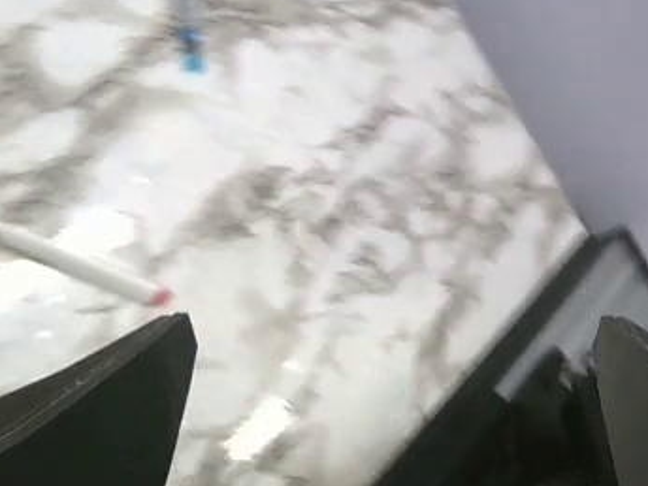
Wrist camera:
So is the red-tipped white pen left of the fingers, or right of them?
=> Left.
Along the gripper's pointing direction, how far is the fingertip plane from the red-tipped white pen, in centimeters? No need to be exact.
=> 17 centimetres.
